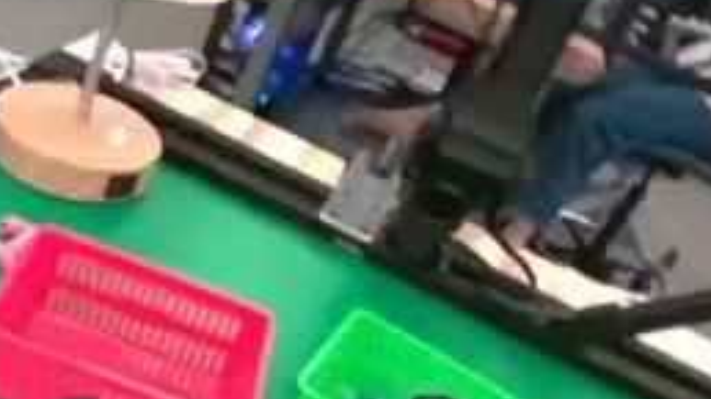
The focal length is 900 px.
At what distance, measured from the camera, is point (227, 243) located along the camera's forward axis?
0.692m

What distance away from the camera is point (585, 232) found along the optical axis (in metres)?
2.780

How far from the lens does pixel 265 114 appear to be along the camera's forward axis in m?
2.379

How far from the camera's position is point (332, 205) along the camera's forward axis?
2.547ft

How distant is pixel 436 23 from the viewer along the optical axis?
189.4 cm

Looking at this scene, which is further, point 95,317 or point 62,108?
point 62,108

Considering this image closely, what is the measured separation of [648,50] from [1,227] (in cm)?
184.0

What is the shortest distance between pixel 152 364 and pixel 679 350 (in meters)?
0.503

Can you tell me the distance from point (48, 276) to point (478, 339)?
0.356 m

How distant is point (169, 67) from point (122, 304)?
41.3 centimetres

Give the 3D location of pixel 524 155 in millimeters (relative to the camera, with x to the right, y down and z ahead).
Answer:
(123, -31, 722)

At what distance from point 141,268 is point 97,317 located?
0.143 ft

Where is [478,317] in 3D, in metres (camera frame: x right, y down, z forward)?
(0.096, 0.098, 0.757)

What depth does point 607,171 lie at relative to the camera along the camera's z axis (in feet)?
8.965

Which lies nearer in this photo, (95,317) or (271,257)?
(95,317)

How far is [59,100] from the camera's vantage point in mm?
703

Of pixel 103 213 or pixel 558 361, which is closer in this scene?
pixel 103 213

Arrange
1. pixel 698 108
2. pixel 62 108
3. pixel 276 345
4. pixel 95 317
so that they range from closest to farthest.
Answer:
1. pixel 95 317
2. pixel 276 345
3. pixel 62 108
4. pixel 698 108

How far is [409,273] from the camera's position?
76.1 cm

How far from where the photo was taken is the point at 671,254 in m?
3.174

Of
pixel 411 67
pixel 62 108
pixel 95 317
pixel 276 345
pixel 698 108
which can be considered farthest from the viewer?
pixel 411 67

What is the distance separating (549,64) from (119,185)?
32.8 centimetres

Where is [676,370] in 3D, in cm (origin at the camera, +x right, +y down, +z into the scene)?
(25.7, 14.3, 78.8)
